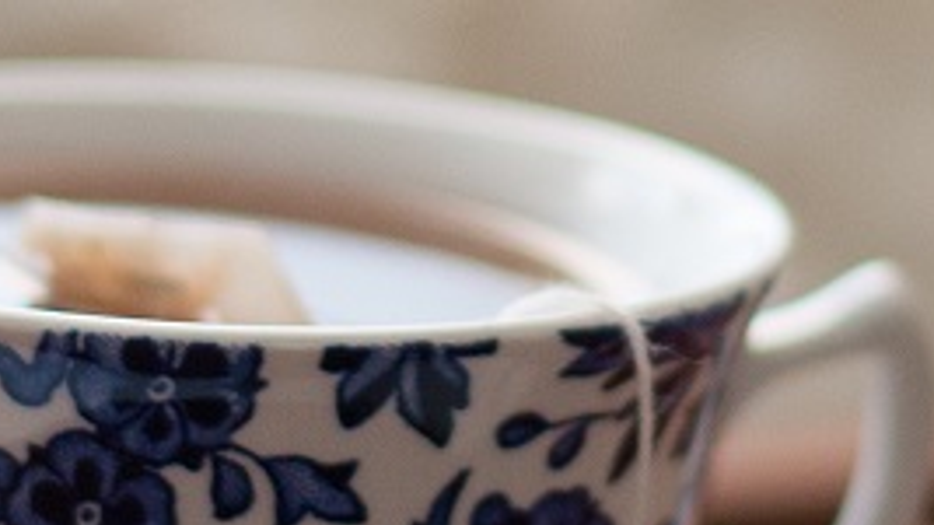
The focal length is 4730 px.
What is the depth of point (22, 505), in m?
0.38
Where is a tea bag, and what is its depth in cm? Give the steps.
Location: (155, 264)
Opposite edges: (19, 239), (295, 288)
Size in the image = sqrt((295 - 19)**2 + (288 - 239)**2) = 280 px
True size ~ 2.3 cm
Distance from the camera = focal length * true size / size in the image = 4730 * 2.3 / 280 = 38.9 cm
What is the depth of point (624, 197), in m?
0.44
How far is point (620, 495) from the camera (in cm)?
39.3
